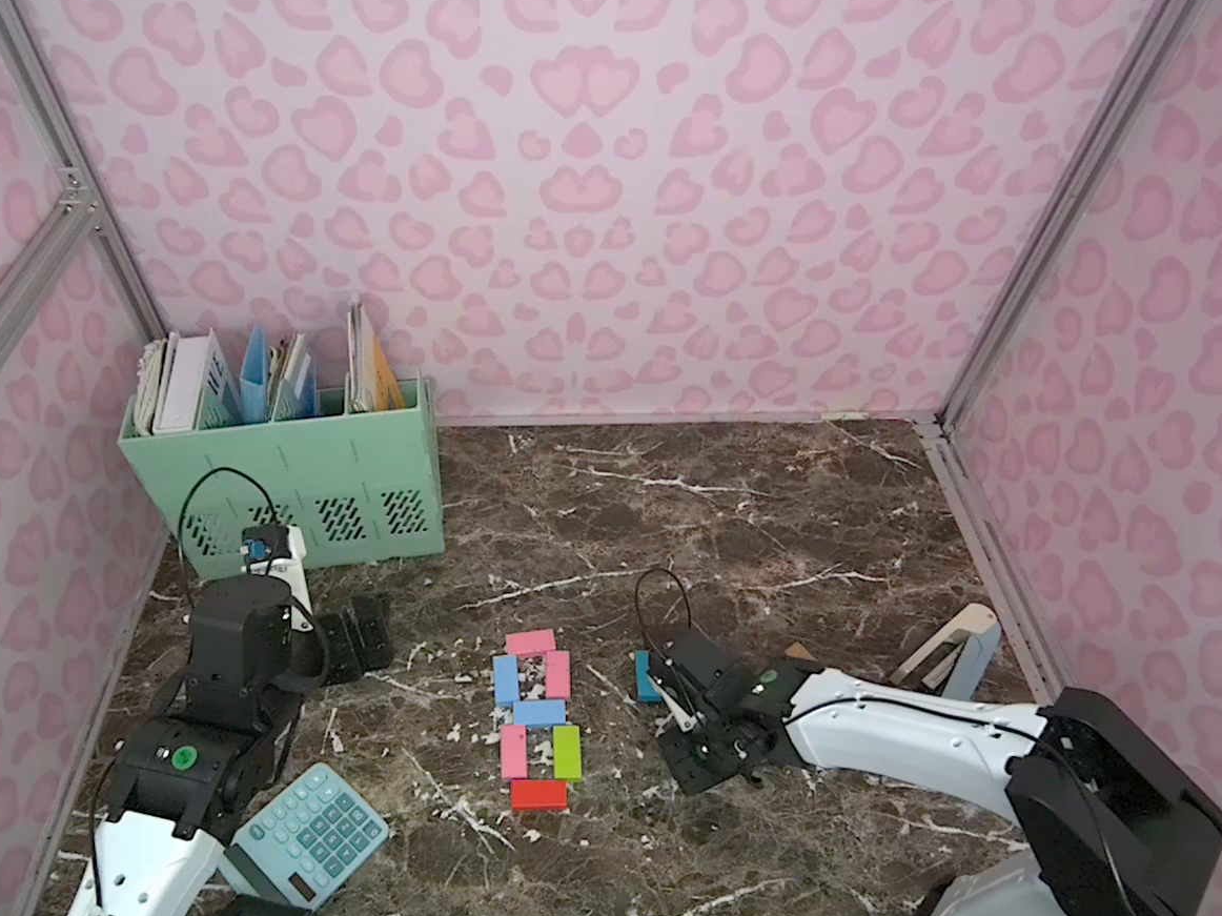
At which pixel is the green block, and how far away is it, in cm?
(567, 741), 90.3 cm
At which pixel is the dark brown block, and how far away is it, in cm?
(677, 636), 72.4 cm
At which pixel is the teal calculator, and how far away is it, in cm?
(307, 842), 82.0 cm
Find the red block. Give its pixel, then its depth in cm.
(532, 794), 86.7 cm
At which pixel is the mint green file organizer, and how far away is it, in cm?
(362, 484), 95.4 cm
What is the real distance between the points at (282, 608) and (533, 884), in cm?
45.1
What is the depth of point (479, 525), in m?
1.115
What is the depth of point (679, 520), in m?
1.116
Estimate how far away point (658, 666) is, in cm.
72.6
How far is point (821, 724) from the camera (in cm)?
59.5
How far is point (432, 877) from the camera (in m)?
0.819
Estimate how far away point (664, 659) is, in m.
0.724
